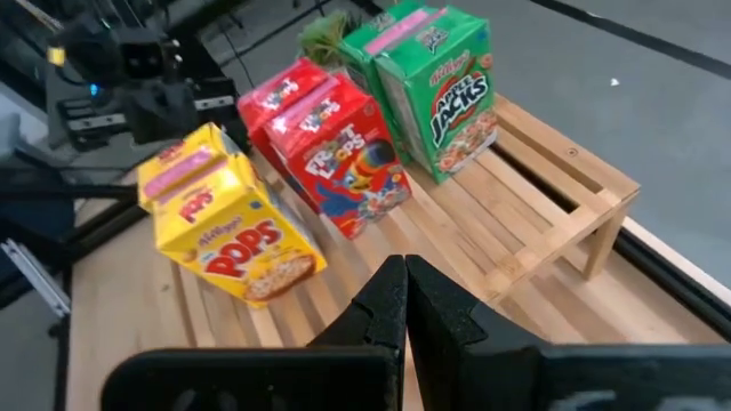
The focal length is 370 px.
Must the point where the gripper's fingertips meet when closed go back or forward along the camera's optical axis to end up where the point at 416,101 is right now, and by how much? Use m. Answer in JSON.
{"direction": "forward", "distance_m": 0.150}

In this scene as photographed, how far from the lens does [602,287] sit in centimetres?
40.5

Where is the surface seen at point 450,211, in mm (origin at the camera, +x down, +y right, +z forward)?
(5, 68, 320)

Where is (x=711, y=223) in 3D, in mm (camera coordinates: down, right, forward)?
(56, 1095, 1183)

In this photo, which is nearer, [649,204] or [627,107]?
[649,204]

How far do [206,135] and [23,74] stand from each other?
3.84 m

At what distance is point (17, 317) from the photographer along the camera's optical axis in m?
0.68

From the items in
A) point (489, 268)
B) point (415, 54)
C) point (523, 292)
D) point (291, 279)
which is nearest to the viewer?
point (415, 54)

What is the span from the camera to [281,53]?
2584 mm

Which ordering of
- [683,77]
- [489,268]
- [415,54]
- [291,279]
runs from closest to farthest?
[415,54], [489,268], [291,279], [683,77]

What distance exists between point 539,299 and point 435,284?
38.9cm

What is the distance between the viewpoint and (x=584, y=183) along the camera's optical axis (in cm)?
29.7

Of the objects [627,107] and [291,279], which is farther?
[627,107]

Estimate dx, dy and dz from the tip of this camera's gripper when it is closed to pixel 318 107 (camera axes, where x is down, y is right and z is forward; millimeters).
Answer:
(-85, -47, 142)

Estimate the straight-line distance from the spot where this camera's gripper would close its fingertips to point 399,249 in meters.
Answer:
0.21

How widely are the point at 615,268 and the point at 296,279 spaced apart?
1.149ft

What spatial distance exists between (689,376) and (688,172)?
166.9 cm

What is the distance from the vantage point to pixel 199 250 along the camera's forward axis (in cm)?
24.4

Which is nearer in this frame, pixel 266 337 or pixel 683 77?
pixel 266 337

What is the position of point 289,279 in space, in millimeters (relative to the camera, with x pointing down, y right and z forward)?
(62, -70, 311)

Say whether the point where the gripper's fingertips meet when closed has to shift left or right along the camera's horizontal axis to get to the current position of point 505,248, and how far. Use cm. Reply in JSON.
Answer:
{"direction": "right", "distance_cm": 9.3}

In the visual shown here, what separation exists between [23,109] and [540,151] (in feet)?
13.10

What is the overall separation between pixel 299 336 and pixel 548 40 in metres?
2.08

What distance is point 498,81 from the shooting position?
1.82 metres

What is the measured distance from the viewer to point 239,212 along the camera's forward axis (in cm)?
24.0

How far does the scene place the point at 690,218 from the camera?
1210 millimetres

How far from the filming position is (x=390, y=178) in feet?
1.01
